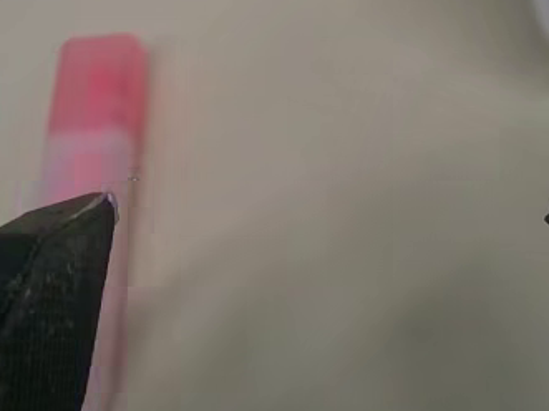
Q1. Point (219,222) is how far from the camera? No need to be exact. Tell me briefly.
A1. Relative to the camera, point (219,222) sits at a depth of 0.18 m.

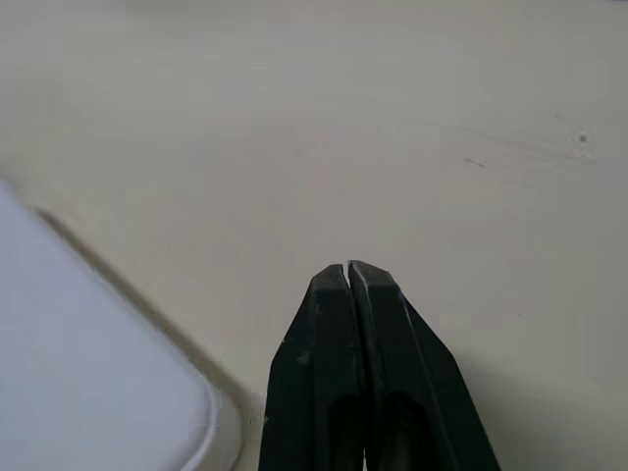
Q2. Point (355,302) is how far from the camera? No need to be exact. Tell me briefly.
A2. Relative to the camera, point (355,302) sits at a depth of 0.08 m.

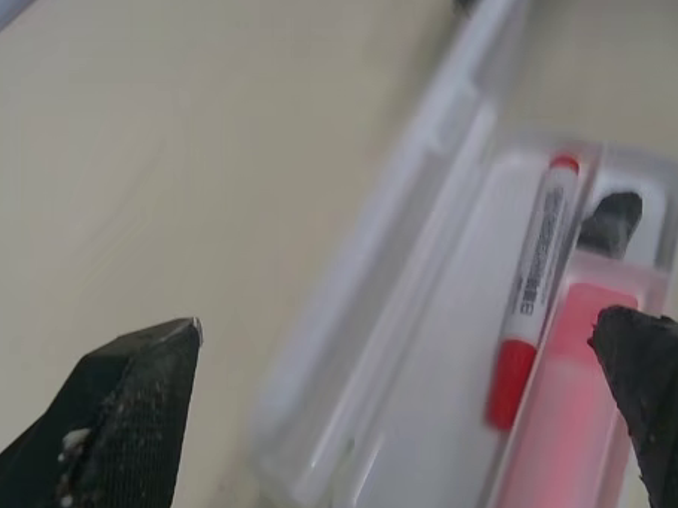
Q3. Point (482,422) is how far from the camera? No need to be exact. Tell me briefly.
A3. Relative to the camera, point (482,422) sits at a depth of 0.21 m.

